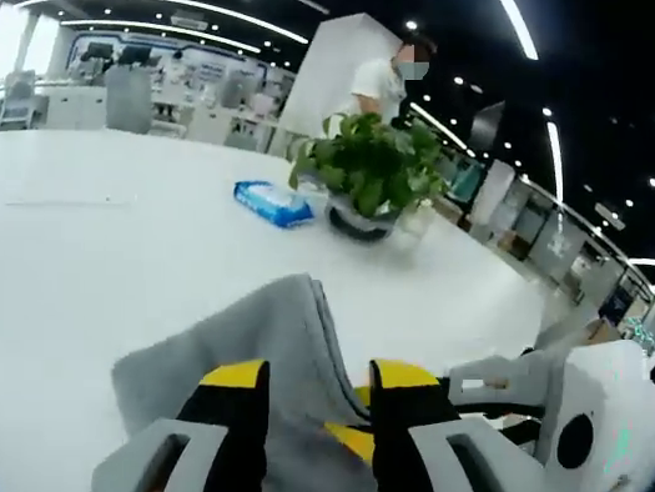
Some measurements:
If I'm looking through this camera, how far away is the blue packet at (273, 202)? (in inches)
21 in

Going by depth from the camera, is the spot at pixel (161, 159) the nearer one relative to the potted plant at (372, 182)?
no

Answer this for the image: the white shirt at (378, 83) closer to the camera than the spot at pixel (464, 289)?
no

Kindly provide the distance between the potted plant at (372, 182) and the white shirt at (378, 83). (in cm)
121 cm

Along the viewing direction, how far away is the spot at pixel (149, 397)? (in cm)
14 cm

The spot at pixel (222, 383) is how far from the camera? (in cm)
8 cm

